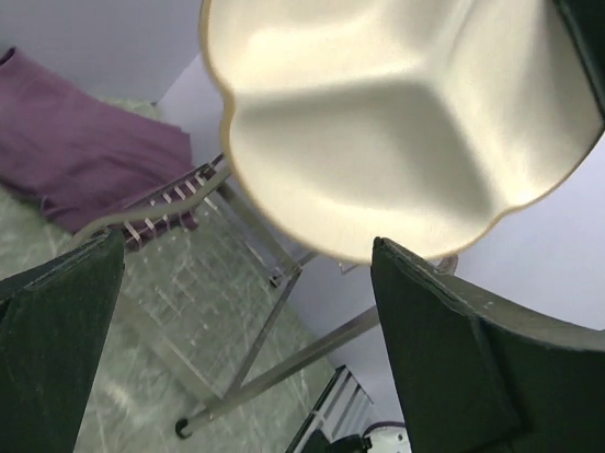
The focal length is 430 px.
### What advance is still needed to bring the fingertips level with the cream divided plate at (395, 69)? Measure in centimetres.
9.4 centimetres.

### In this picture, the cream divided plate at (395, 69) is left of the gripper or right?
Right.

